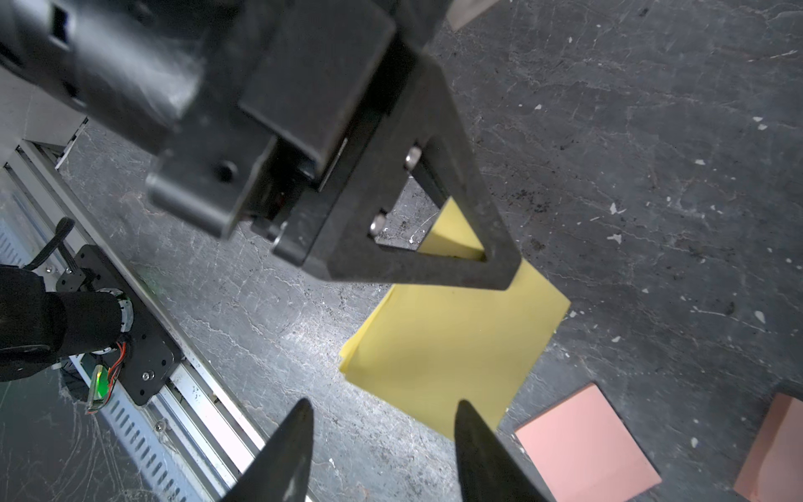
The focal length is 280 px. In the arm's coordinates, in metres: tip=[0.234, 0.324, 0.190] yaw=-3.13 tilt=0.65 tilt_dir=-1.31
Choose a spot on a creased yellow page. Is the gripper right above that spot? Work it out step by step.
Creased yellow page: pixel (444, 346)
Where the gripper would land: (396, 396)
Gap right in the picture ≈ 0.019 m
Gap up in the picture ≈ 0.018 m
Picture right, in the arm's axes = (cos(yaw), sin(yaw)) = (cos(-3.13), sin(-3.13)) = (-1.000, -0.012)
Picture up, in the arm's axes = (-sin(yaw), cos(yaw)) = (0.012, -1.000)
Move = gap right × picture right + gap up × picture up = 0.019 × (-1.000, -0.012) + 0.018 × (0.012, -1.000) = (-0.019, -0.018) m
New position = tip + move = (0.234, 0.324) + (-0.019, -0.018) = (0.215, 0.306) m
Length of the move = √((-0.019)² + (-0.018)²) = 0.026 m
Lined up (within 0.02 m)? 0.026 ≥ 0.02, so no
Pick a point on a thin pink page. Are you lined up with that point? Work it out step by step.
Thin pink page: pixel (584, 452)
Where the gripper would land: (396, 396)
Gap right in the picture ≈ 0.130 m
Gap up in the picture ≈ -0.080 m
Picture right, in the arm's axes = (cos(yaw), sin(yaw)) = (cos(-3.13), sin(-3.13)) = (-1.000, -0.012)
Picture up, in the arm's axes = (-sin(yaw), cos(yaw)) = (0.012, -1.000)
Move = gap right × picture right + gap up × picture up = 0.130 × (-1.000, -0.012) + (-0.080) × (0.012, -1.000) = (-0.131, 0.078) m
New position = tip + move = (0.234, 0.324) + (-0.131, 0.078) = (0.103, 0.402) m
Length of the move = √((-0.131)² + 0.078²) = 0.152 m
Lined up (within 0.02 m)? 0.152 ≥ 0.02, so no
